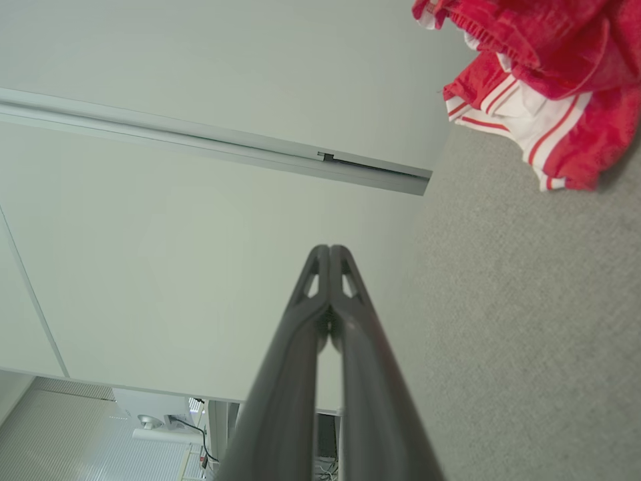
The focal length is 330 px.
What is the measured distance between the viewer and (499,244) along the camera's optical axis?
0.234 metres

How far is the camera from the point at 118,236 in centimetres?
85.2

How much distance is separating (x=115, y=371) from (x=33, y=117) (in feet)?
3.045

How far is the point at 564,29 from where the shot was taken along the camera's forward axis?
0.136 meters

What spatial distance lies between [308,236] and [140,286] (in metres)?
0.517

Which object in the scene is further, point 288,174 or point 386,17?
point 288,174

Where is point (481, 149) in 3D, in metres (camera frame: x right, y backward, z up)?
(0.144, -0.289, 0.082)

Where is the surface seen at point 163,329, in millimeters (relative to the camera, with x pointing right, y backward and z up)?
(-501, -1066, -284)

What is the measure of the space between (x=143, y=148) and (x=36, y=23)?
267 mm

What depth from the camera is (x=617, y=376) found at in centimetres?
13.9

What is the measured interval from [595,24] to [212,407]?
146.9 centimetres

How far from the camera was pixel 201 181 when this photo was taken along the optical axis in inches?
29.65

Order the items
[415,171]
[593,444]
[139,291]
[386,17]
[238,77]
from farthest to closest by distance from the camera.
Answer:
1. [139,291]
2. [415,171]
3. [238,77]
4. [386,17]
5. [593,444]

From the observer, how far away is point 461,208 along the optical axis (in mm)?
302

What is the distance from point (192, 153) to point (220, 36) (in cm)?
24.2

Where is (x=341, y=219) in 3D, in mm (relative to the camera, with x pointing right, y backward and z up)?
(50, -804, 53)

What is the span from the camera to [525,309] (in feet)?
0.656

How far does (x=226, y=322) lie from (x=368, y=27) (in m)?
0.876

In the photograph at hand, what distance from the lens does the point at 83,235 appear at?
853 mm

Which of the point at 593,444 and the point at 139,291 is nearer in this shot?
the point at 593,444

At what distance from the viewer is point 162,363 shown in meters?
1.179

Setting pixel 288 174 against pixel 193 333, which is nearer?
pixel 288 174

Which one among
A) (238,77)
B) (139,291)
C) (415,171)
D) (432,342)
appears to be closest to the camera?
(432,342)
